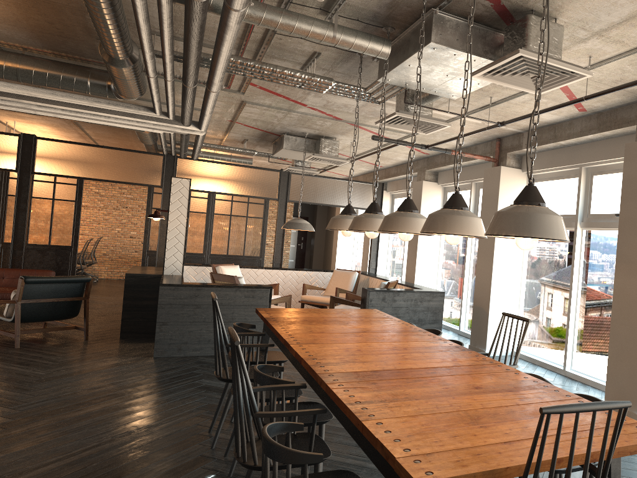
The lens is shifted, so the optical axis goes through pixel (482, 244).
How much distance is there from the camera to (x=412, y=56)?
12.4ft

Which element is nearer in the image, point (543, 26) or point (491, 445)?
point (491, 445)

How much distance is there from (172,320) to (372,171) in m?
6.97

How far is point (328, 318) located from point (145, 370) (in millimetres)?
2296

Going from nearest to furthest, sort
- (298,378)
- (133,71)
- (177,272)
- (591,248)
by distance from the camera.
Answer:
(133,71)
(298,378)
(591,248)
(177,272)

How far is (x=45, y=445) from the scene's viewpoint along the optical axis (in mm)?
3362

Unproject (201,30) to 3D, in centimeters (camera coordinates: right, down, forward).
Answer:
(-175, -133, 322)

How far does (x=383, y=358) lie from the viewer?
10.2ft

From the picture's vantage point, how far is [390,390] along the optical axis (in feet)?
8.11

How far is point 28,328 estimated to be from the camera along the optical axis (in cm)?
670

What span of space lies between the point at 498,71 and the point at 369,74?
72.5 inches

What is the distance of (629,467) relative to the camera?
376 cm

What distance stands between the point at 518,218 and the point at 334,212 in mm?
15006

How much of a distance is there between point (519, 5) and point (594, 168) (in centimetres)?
327

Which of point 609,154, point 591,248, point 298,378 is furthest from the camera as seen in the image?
point 591,248

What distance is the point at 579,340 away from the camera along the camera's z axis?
252 inches

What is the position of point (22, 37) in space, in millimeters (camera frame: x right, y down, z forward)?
(-4241, -1904, 4758)

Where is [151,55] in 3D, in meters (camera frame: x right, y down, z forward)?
(-2.45, -1.40, 3.82)

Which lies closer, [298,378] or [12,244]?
[298,378]

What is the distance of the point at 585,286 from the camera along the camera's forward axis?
638cm

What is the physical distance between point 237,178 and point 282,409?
27.1 feet

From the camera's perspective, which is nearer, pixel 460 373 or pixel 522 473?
pixel 522 473

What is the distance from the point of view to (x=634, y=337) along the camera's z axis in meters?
4.95
